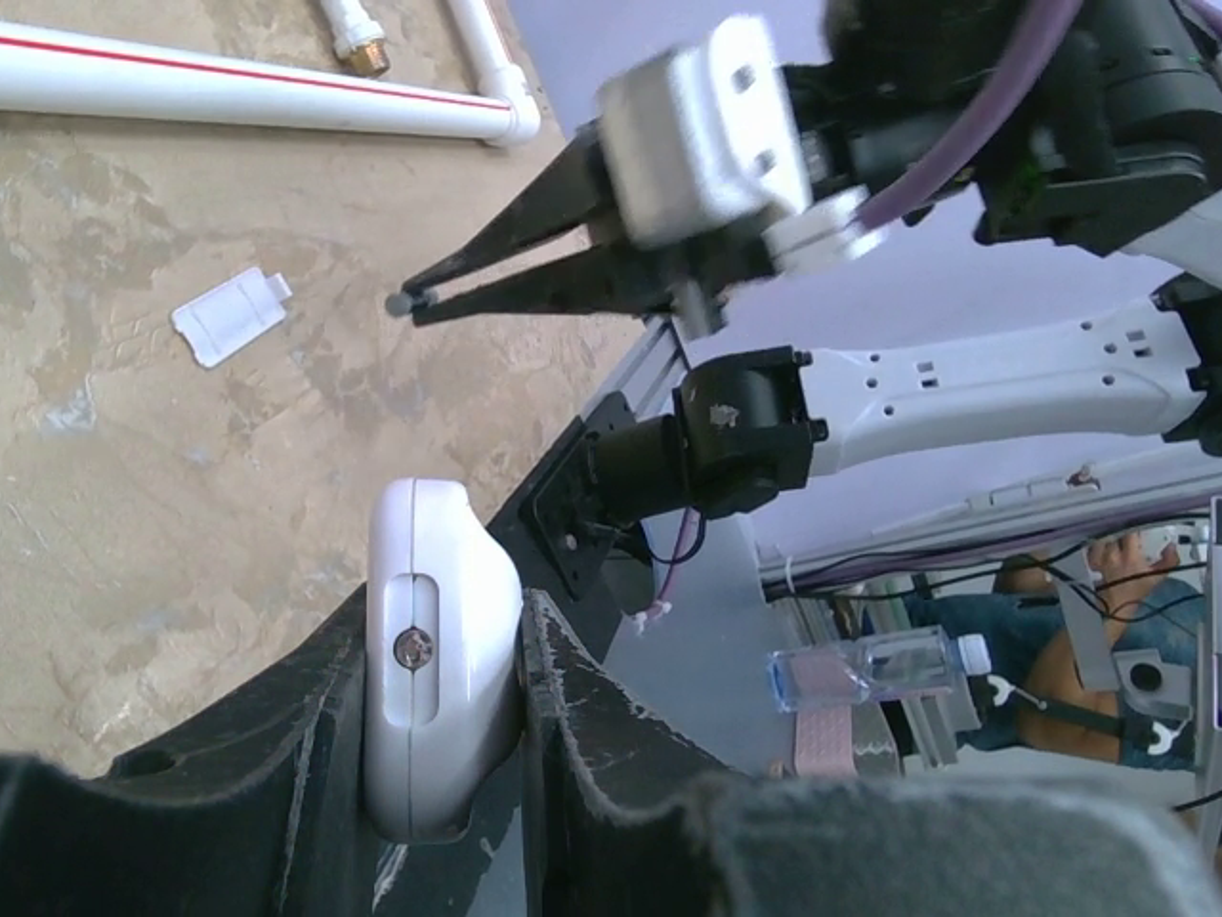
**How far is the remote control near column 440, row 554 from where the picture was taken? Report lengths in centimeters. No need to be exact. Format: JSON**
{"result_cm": 11}

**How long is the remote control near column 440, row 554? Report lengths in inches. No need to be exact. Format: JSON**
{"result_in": 2}

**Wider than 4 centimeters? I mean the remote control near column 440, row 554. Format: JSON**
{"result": false}

